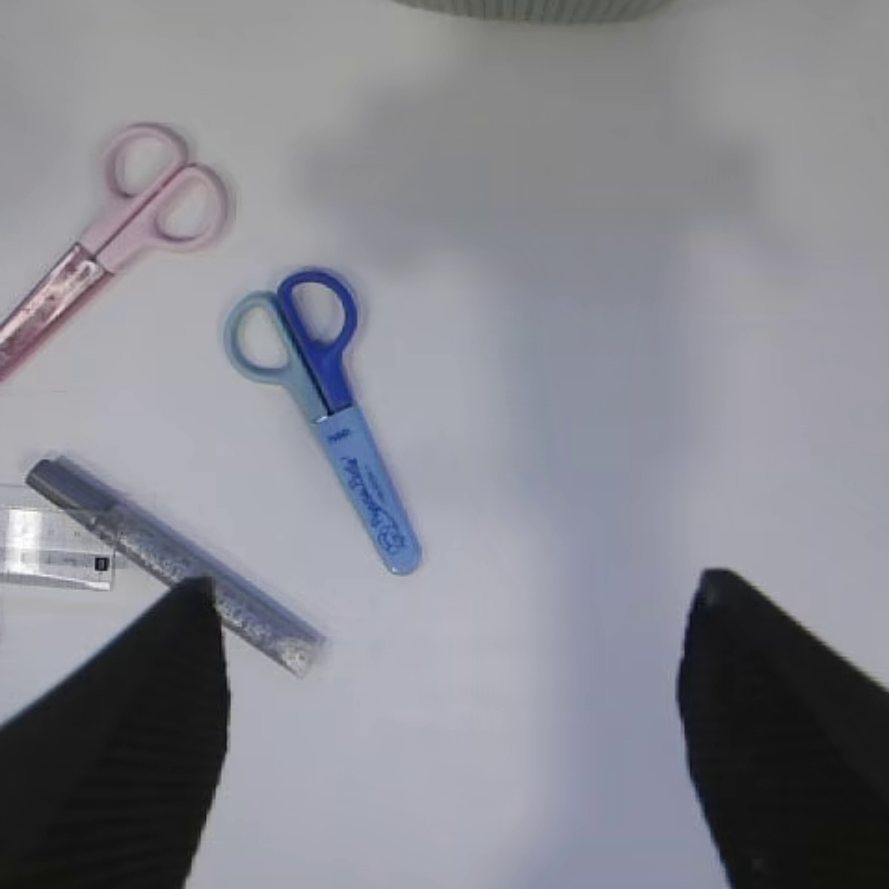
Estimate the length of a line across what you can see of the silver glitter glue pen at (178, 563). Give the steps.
Physical size ≈ 13.0 cm
Edges: (37, 465), (315, 658)
Size in the image = sqrt((315 - 37)^2 + (658 - 465)^2) = 338 px
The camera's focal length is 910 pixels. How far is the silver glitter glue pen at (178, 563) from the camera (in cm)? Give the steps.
Depth = focal length * physical size / size in the image = 910 * 13.0 / 338 = 35.0 cm
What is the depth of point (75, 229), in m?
0.36
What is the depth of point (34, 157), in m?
0.36
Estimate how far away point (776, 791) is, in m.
0.09
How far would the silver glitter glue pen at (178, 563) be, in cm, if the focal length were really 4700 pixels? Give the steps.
Depth = focal length * physical size / size in the image = 4700 * 13.0 / 338 = 180.8 cm
